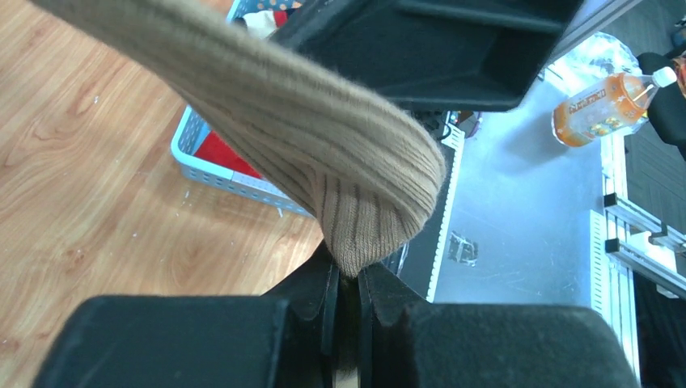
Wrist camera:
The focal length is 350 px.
Input: From the camera, how far is pixel (625, 199) (centimetres)? Reply in plain English.
Output: The camera is 75.7 cm from pixel (625, 199).
Input: What's the depth to pixel (112, 286) (centimetres)? Reply in plain English.
Output: Its depth is about 35.6 cm.
Input: Give me the range from the camera to pixel (112, 164). (Unit: centimetres) Reply in plain English.
Output: 39.0 cm.
Input: From the camera's point of view, is pixel (474, 244) more than 97 cm away?
Output: No.
